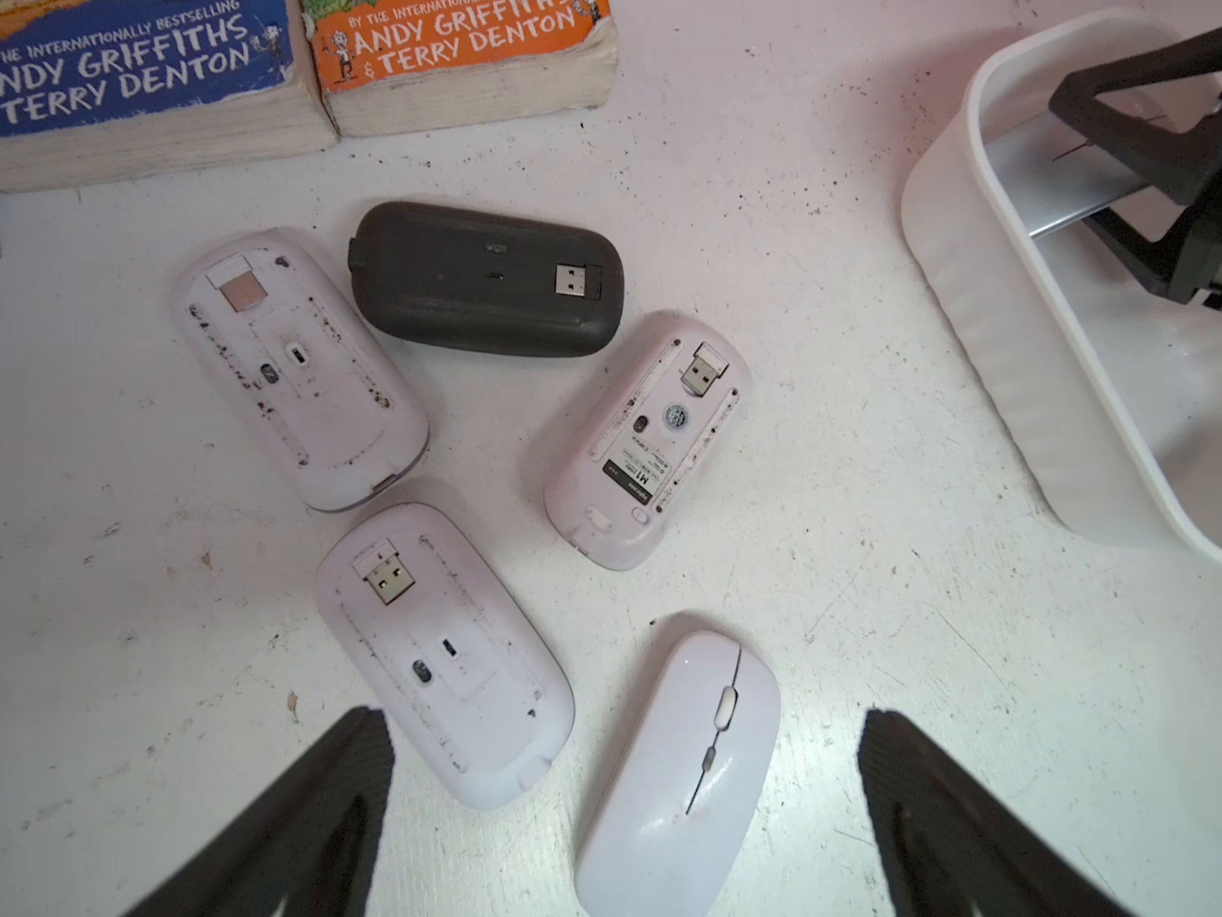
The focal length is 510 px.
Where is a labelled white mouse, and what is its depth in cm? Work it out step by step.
Position in the image: (662, 845)
Edge pixels: (623, 761), (751, 819)
Size in pixels = sqrt((751 - 623)^2 + (819 - 761)^2) = 141 px
Actual size ≈ 5.6 cm
Depth = focal length * actual size / size in pixels = 510 * 5.6 / 141 = 20.3 cm
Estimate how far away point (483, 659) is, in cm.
19.3
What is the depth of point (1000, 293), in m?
0.241
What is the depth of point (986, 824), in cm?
7.0
